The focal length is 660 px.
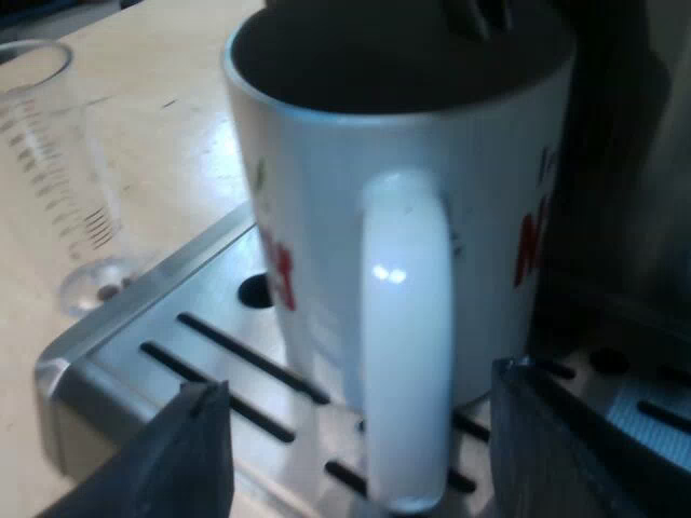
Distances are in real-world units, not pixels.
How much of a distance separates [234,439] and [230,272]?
0.239 feet

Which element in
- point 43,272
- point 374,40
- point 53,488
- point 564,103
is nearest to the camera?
point 564,103

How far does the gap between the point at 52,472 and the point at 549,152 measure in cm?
21.5

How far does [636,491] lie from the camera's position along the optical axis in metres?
0.072

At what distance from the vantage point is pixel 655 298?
206mm

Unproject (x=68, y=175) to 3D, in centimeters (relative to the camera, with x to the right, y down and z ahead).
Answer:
(-11.8, -3.9, 27.3)

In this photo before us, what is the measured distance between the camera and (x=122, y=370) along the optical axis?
0.213 m

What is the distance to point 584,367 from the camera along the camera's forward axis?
0.201 m

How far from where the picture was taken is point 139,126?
0.451m

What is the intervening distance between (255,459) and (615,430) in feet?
0.400

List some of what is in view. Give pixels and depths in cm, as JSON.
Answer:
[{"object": "handle", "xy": [405, 324], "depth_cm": 11.5}]

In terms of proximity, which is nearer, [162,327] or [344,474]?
[344,474]

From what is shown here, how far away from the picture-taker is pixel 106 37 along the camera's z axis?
57.4cm

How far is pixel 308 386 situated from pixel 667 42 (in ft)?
0.439

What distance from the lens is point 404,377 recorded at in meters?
0.118

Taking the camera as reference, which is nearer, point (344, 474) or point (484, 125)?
point (484, 125)

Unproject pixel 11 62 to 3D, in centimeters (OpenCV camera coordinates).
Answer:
(-14.2, -8.7, 27.5)

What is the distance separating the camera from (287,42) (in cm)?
16.7
